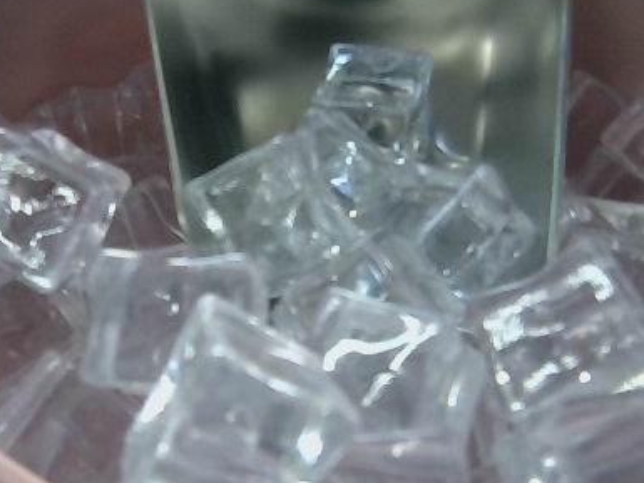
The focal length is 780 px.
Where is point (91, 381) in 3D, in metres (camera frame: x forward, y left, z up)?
(0.151, 0.046, -0.028)

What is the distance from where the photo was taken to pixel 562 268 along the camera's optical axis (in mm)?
174

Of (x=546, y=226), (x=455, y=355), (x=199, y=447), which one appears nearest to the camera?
(x=199, y=447)

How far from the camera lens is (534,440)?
0.15 metres

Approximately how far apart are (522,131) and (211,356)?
11.0 cm

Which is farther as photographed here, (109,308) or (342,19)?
(342,19)

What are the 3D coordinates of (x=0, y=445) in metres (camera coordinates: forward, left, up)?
(0.147, 0.064, -0.040)

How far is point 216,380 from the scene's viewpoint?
12.8 centimetres

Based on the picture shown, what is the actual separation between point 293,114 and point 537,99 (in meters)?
0.06

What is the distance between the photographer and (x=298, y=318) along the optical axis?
170mm

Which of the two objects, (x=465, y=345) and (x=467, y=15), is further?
(x=467, y=15)

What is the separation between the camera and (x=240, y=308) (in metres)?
0.15

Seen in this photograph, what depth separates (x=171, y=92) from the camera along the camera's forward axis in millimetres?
192

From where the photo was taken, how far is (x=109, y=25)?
219 mm

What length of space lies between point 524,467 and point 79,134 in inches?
5.71

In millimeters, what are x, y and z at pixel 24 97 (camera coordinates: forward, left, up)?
(207, 80, 39)

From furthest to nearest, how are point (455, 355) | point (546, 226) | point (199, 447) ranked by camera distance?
point (546, 226) > point (455, 355) > point (199, 447)

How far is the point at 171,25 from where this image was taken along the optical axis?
0.19 meters

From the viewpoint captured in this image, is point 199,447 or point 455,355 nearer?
point 199,447

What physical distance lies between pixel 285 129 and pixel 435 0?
0.05m

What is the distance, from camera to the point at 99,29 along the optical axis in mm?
218

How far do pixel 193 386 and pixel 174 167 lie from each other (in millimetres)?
76

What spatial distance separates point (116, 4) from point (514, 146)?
114 mm
